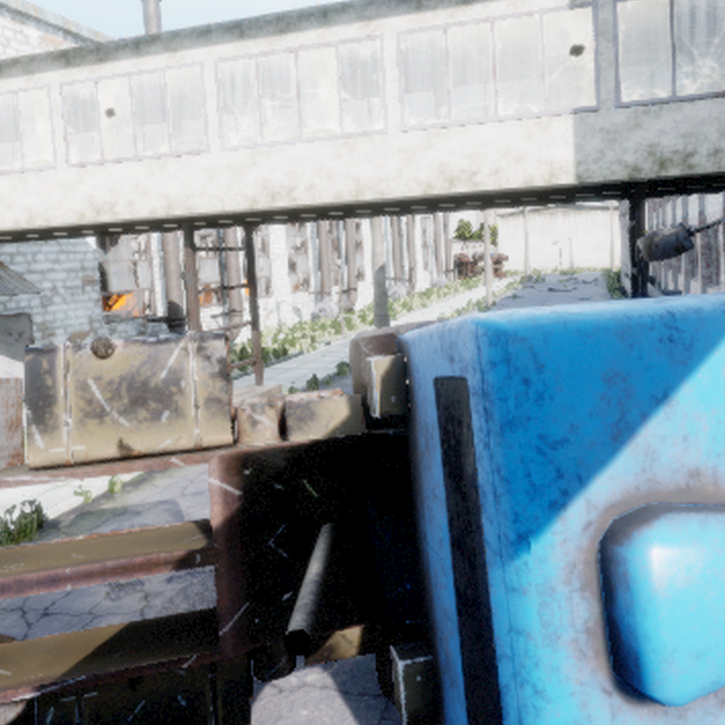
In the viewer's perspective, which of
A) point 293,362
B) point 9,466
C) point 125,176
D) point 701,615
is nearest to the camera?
point 701,615

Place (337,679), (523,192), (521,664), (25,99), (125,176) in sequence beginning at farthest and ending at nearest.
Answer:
(25,99) → (125,176) → (523,192) → (337,679) → (521,664)

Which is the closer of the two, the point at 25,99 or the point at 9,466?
the point at 9,466

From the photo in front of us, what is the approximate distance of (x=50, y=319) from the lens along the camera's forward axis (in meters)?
20.2

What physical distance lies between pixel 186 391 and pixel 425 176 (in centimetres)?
620

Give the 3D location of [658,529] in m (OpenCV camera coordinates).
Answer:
(1.31, 0.72, 2.87)

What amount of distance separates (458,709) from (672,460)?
6.84 feet

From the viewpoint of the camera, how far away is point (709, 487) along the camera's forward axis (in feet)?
10.3

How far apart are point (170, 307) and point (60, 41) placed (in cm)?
907

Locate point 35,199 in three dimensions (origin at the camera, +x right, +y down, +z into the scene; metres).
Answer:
(-6.06, -3.12, 12.50)

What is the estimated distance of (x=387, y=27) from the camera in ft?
31.7

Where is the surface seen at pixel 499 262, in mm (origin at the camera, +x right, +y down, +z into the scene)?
(16878, -12471, 77867)

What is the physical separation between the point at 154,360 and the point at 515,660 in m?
3.21

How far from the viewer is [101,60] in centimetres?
1150

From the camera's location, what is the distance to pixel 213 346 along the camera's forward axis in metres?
5.03

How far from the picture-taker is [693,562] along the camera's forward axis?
9.31ft

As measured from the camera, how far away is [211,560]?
15.8ft

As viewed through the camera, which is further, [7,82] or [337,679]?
[7,82]

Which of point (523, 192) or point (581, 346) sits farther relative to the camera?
point (523, 192)

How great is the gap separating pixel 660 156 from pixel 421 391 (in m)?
6.57

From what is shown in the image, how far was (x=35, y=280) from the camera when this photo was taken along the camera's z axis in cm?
1961

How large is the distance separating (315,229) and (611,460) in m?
35.6

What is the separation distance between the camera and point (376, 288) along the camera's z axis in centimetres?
2176
